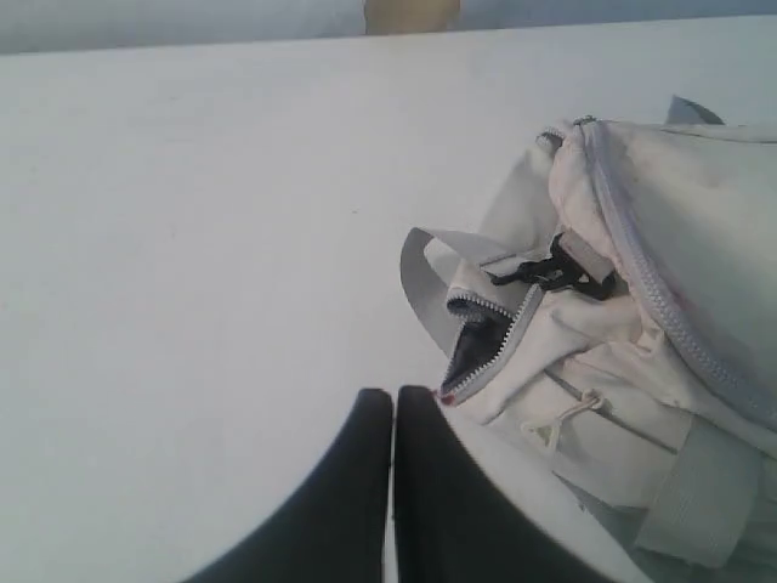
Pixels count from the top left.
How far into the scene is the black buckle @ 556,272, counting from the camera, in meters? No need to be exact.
about 0.39 meters
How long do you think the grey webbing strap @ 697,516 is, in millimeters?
about 67 millimeters
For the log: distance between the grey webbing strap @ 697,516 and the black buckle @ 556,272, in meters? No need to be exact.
about 0.16 meters
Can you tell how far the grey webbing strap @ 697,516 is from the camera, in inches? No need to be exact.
about 12 inches
